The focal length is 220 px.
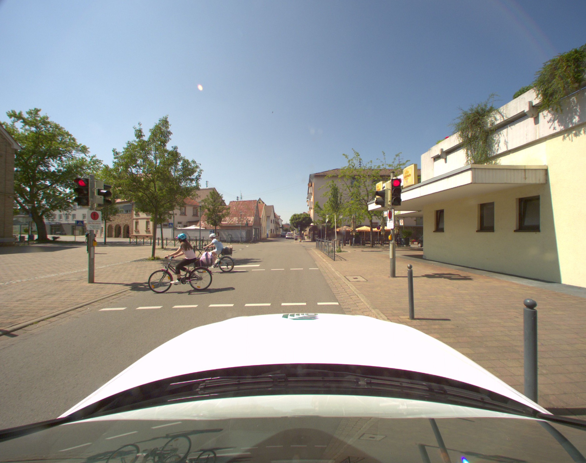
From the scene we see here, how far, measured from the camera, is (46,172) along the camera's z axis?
26.9m

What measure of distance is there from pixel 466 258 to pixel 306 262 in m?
6.54

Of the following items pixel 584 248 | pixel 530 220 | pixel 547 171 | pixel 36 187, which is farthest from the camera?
pixel 36 187

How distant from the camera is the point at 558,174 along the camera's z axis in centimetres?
564

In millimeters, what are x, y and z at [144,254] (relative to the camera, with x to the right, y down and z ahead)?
(-11174, 1741, 16027)

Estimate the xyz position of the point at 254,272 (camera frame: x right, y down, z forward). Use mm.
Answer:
(-1560, 1550, 8071)

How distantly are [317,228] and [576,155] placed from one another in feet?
117

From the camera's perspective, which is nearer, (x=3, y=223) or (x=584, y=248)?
(x=584, y=248)

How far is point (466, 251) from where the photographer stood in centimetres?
852

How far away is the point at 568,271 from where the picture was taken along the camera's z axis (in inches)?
214

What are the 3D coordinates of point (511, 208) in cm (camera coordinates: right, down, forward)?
(668, -66, 682)

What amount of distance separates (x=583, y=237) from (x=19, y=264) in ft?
65.8

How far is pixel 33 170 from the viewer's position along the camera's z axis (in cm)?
2617

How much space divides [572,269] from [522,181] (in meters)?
2.41

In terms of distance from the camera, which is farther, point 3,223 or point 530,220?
point 3,223

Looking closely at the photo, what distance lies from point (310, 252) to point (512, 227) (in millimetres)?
12161

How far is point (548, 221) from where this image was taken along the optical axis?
19.2ft

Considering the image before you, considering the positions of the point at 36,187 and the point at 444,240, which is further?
the point at 36,187

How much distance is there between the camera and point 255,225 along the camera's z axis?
4026 centimetres

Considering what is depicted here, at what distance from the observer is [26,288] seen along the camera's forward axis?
19.5 feet

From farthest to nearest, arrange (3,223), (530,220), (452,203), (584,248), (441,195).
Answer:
(3,223) > (452,203) > (441,195) > (530,220) > (584,248)

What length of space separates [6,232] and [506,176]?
3727 centimetres

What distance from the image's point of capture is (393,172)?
690 centimetres
